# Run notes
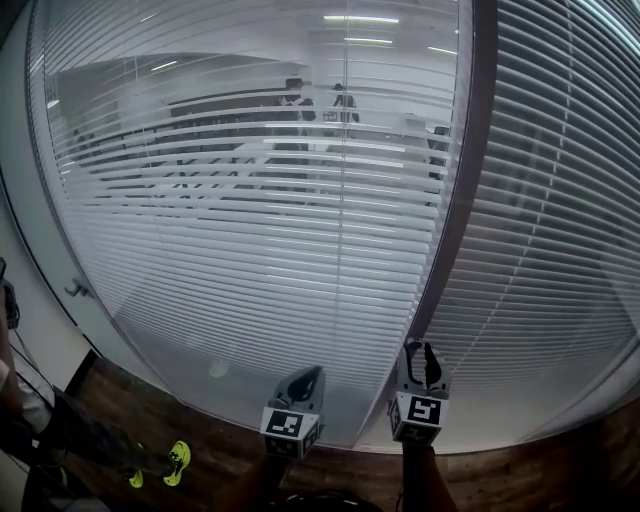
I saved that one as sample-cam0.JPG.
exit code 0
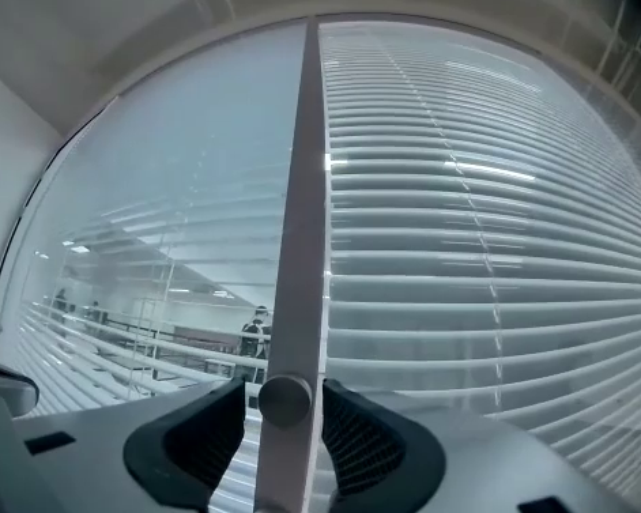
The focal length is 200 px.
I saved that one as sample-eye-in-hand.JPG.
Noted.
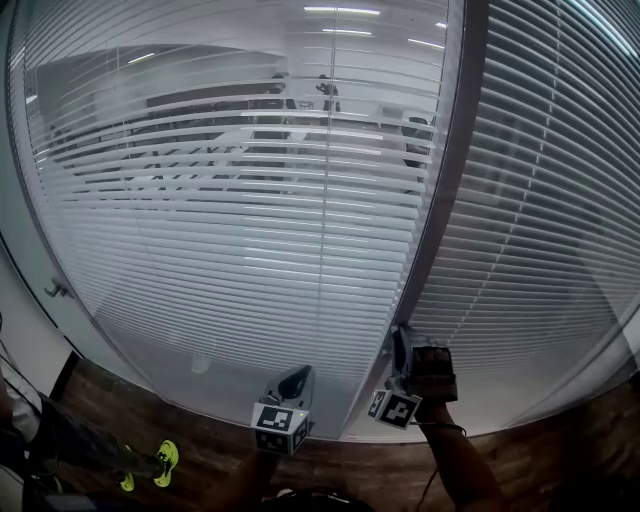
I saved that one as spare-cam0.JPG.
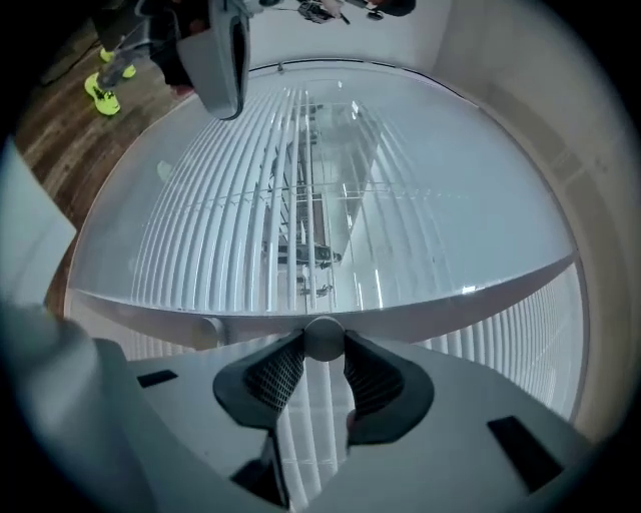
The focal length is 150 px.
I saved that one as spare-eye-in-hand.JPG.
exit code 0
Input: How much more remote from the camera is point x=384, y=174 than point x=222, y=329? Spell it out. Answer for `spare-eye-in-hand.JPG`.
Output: four inches
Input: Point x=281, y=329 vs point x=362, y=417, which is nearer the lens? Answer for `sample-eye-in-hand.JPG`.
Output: point x=362, y=417
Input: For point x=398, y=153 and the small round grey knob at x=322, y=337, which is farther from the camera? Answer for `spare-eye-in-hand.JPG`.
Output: point x=398, y=153
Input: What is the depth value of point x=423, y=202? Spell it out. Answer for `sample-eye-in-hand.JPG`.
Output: seven inches
